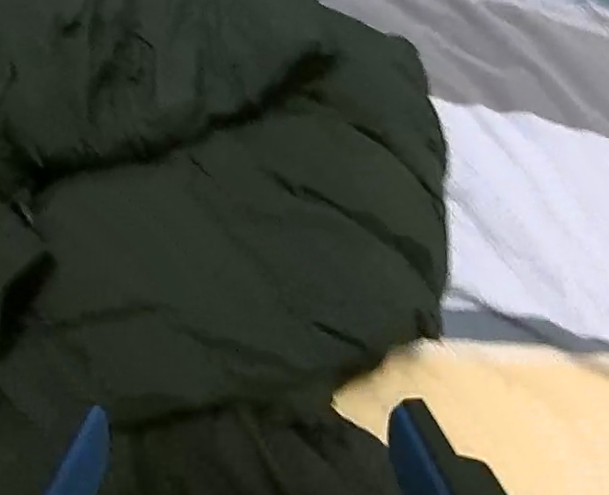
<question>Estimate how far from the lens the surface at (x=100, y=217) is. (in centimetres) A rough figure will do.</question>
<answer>Depth: 27 cm.</answer>
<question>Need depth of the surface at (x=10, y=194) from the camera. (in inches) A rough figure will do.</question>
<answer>Its depth is about 11 in.</answer>
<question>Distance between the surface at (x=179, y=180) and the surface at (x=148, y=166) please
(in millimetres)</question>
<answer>I'd say 21 mm.</answer>
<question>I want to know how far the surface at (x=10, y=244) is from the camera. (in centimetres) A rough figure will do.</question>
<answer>Roughly 27 cm.</answer>
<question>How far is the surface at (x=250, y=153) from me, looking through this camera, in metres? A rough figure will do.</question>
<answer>I'd estimate 0.30 m.</answer>
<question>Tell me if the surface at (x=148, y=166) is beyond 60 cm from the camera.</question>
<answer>No.</answer>
